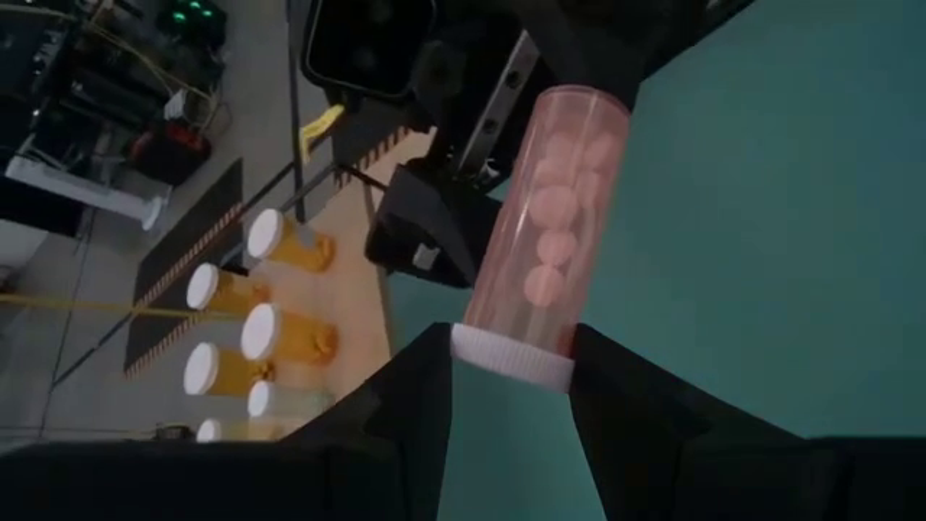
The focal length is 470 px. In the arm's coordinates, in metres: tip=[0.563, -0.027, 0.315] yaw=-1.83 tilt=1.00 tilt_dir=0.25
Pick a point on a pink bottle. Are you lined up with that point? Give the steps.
Pink bottle: pixel (547, 238)
Spot straight below the gripper: (510, 346)
Offset right in the picture ≈ 0.020 m
Offset up in the picture ≈ 0.015 m
Picture right, in the arm's axes = (cos(yaw), sin(yaw)) = (cos(-1.83), sin(-1.83)) = (-0.256, -0.967)
Picture up, in the arm's axes = (-sin(yaw), cos(yaw)) = (0.967, -0.256)
Move = offset right × picture right + offset up × picture up = 0.020 × (-0.256, -0.967) + 0.015 × (0.967, -0.256) = (0.009, -0.023) m
Goal = tip + move = (0.563, -0.027) + (0.009, -0.023) = (0.572, -0.050) m
Distance to move = √(0.009² + (-0.023)²) = 0.025 m
Lined up (within 0.02 m)? 0.025 ≥ 0.02, so no
